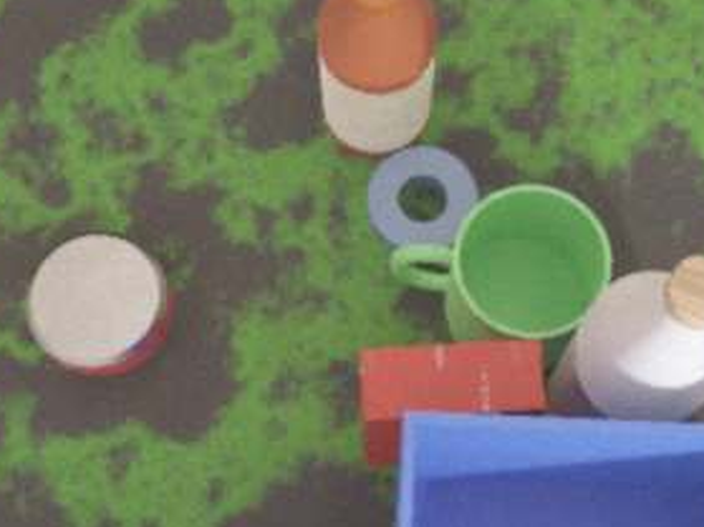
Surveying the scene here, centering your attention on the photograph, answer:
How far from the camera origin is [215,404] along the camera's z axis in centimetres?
95.0

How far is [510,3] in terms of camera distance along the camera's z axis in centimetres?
101.7

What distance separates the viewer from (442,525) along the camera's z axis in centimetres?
92.6

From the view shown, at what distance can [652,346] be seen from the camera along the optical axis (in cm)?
71.6

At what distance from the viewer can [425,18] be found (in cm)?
85.4
